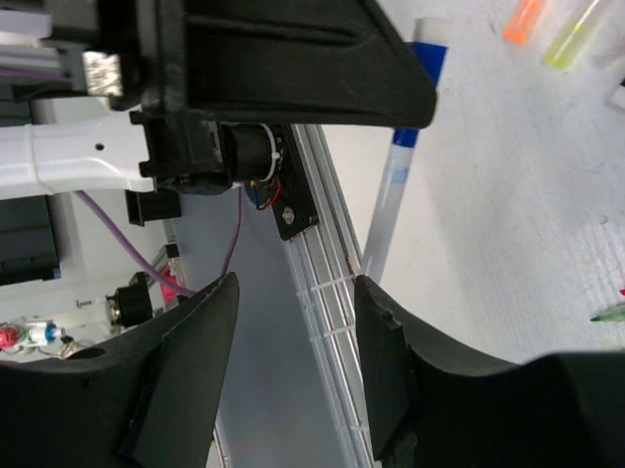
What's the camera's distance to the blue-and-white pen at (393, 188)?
Depth: 143 millimetres.
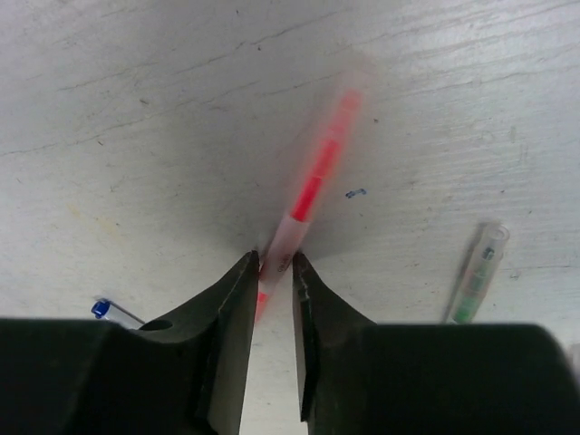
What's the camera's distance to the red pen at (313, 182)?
Depth: 119 millimetres.
